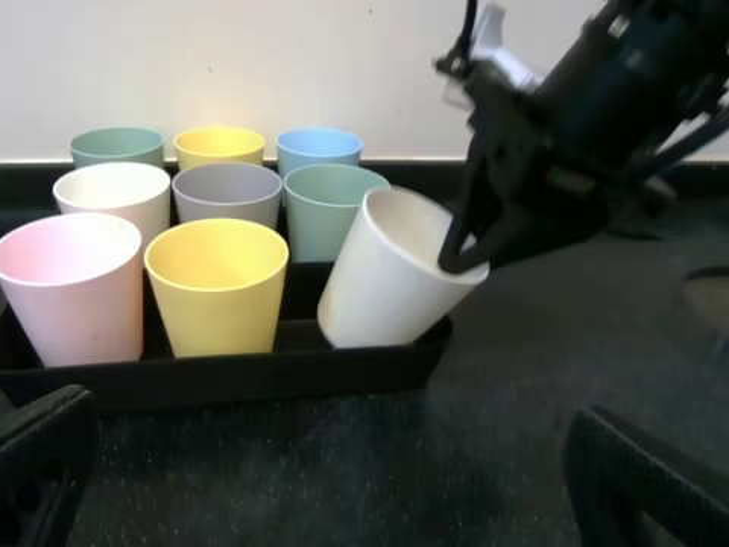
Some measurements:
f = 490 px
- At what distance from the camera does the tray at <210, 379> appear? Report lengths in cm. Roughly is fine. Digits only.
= 26
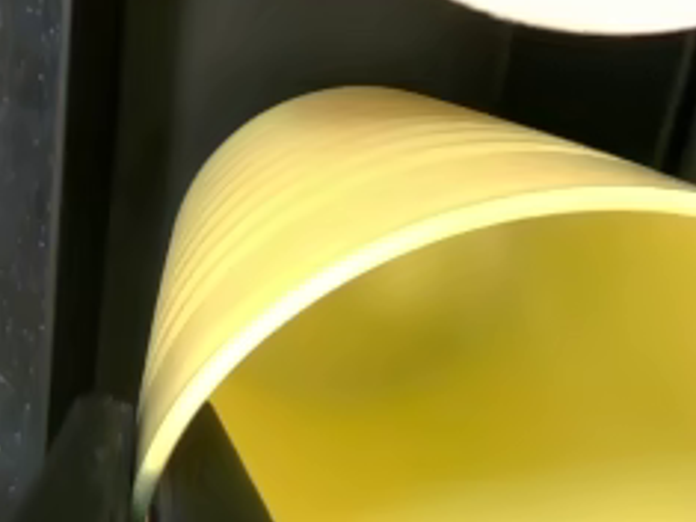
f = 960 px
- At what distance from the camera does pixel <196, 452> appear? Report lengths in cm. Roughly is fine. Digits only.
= 8
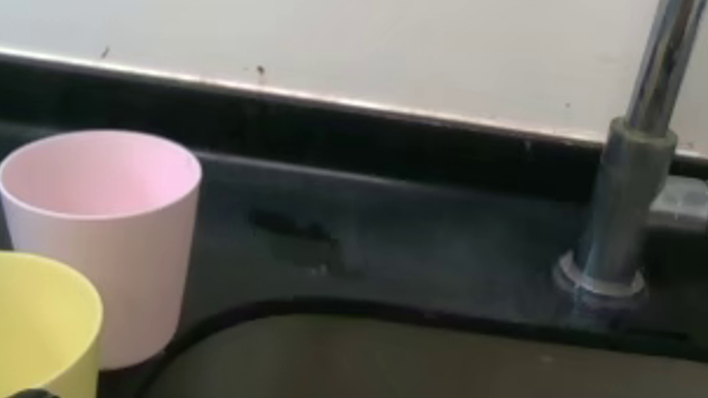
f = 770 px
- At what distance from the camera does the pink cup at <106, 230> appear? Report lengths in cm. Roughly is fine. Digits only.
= 29
